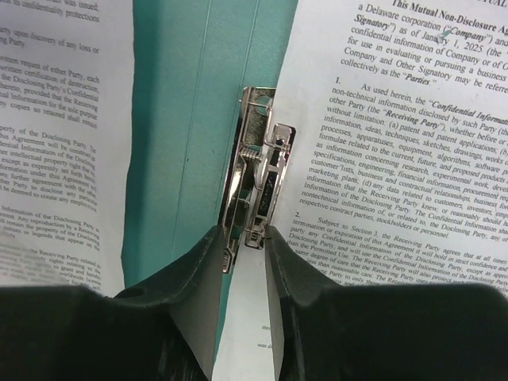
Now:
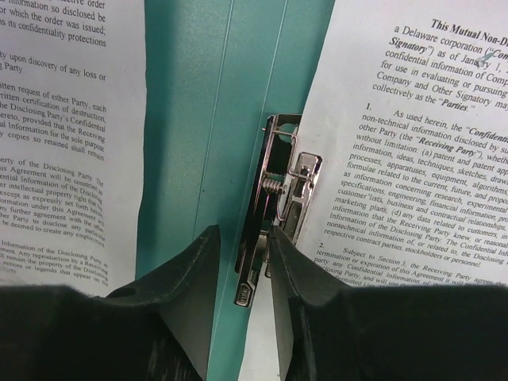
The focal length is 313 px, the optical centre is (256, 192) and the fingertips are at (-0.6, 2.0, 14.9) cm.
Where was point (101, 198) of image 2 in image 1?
[94, 164]
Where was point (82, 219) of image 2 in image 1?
[76, 186]
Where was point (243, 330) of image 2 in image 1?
[223, 295]
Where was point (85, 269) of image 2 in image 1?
[78, 235]
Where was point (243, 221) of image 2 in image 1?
[223, 190]
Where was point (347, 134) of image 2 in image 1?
[318, 106]
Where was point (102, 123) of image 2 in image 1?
[96, 93]
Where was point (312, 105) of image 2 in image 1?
[285, 79]
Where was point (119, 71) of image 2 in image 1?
[111, 44]
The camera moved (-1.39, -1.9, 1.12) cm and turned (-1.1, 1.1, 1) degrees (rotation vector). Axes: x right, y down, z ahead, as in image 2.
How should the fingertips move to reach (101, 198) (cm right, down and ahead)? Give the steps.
Same point in image 1: (94, 164)
Lens distortion: small
Without the rotation = (94, 164) rotated by (1.1, -1.1, -1) degrees = (85, 161)
Parallax in y = 161 - 198 = -37 px
Pixels from centre = 161 - 192 = -31 px
Depth = (focal length · move down - pixels from centre · move ahead) / parallax = (313 · (-1.9) - (-31) · 1.12) / (-37) = (-594.7 - (-34.72)) / (-37) = -559.98 / (-37) = 15.1 cm
Right of the camera = (x - centre x) · depth / focal length = (101 - 256) · 15.1 / 313 = -7.5 cm
Down from the camera = (y - centre y) · depth / focal length = (198 - 192) · 15.1 / 313 = 0.3 cm
Offset = (right, down, depth) - fingertips = (-7.5, 0.3, 15.1) - (-0.6, 2.0, 14.9) = (-6.9, -1.7, 0.2) cm
Between the fingers? no
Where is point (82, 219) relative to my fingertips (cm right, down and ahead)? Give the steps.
Same point in image 1: (76, 186)
Lens distortion: small
Without the rotation = (76, 186) rotated by (1.1, -1.1, -1) degrees = (68, 183)
Parallax in y = 183 - 219 = -36 px
Pixels from centre = 183 - 192 = -9 px
Depth = (focal length · move down - pixels from centre · move ahead) / parallax = (313 · (-1.9) - (-9) · 1.12) / (-36) = (-594.7 - (-10.08)) / (-36) = -584.62 / (-36) = 16.2 cm
Right of the camera = (x - centre x) · depth / focal length = (82 - 256) · 16.2 / 313 = -9.0 cm
Down from the camera = (y - centre y) · depth / focal length = (219 - 192) · 16.2 / 313 = 1.4 cm
Offset = (right, down, depth) - fingertips = (-9.0, 1.4, 16.2) - (-0.6, 2.0, 14.9) = (-8.4, -0.6, 1.3) cm
Between the fingers? no
